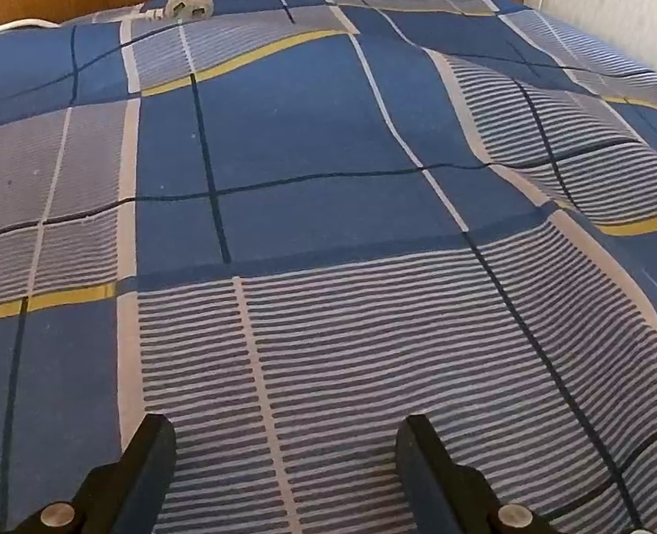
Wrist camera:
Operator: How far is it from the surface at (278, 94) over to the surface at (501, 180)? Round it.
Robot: 12 cm.
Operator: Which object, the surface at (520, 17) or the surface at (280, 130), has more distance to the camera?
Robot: The surface at (520, 17).
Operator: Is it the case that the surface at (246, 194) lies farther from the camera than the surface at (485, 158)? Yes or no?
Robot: No.
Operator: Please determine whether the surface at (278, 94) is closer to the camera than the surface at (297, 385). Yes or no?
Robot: No.
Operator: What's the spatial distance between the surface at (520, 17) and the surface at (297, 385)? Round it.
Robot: 42 cm.
